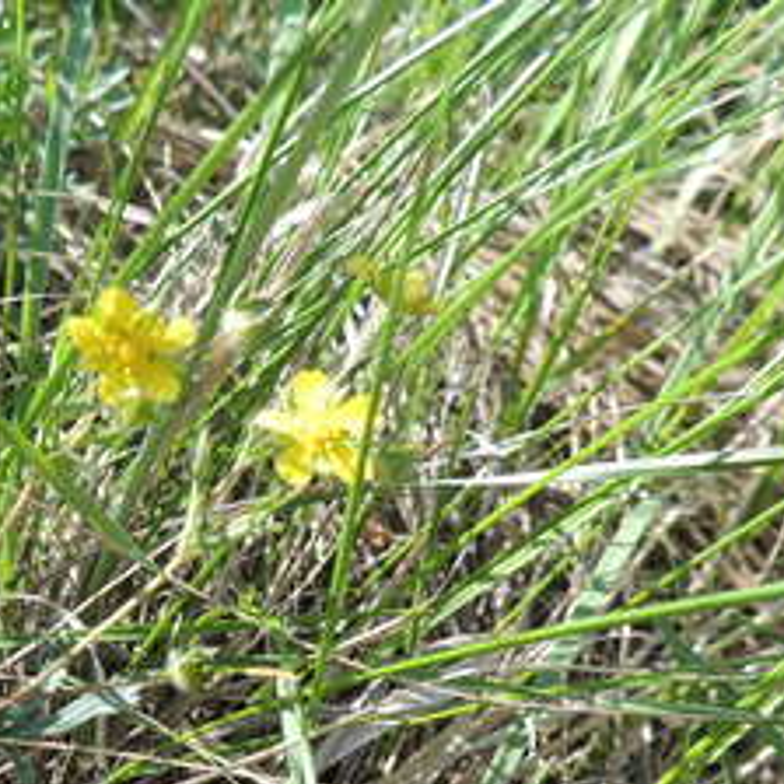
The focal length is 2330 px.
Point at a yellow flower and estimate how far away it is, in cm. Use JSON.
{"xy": [131, 348], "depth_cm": 33.8}
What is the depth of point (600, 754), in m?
0.441
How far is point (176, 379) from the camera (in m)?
0.335
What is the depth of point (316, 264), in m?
0.403
